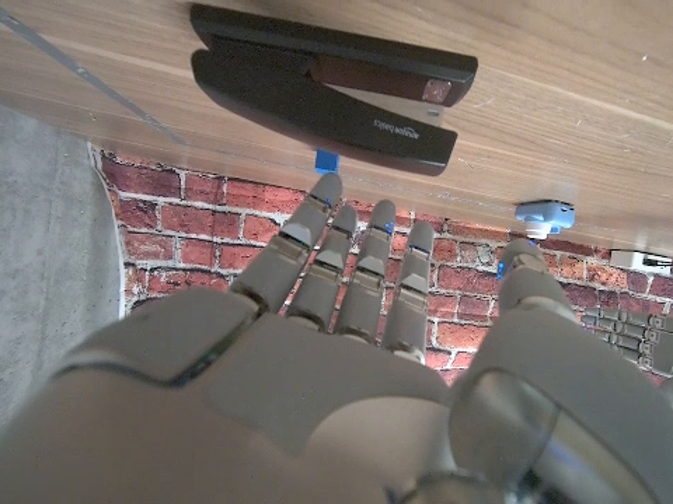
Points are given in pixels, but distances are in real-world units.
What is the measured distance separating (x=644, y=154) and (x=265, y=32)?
0.297m

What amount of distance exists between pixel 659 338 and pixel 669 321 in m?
0.029

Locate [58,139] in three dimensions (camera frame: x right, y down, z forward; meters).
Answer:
(-0.450, -0.170, 0.591)

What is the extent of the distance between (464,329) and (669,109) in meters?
0.674

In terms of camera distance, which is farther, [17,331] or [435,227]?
[435,227]

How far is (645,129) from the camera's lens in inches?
7.68

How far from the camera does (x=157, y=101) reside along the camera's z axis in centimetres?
34.5

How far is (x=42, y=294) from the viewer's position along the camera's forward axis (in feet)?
1.968

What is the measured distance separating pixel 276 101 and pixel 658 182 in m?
0.379

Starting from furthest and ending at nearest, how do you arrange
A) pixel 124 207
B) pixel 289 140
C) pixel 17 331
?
pixel 124 207
pixel 17 331
pixel 289 140

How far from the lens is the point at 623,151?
0.234 metres

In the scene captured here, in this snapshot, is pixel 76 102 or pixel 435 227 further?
pixel 435 227

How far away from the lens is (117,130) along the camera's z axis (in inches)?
20.44

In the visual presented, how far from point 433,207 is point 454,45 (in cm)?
53.5

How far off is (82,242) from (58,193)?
0.334ft

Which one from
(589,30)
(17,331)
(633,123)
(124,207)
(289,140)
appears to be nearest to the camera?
(589,30)

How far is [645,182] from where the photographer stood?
29.1 cm

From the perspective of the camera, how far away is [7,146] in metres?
0.513

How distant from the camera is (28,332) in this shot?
0.584 meters

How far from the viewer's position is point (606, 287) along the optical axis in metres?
0.831

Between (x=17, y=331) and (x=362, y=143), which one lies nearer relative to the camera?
(x=362, y=143)

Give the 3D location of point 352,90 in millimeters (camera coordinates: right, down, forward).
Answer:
(10, -85, 183)

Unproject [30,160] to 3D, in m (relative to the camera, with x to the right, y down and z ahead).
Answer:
(-0.455, -0.126, 0.547)
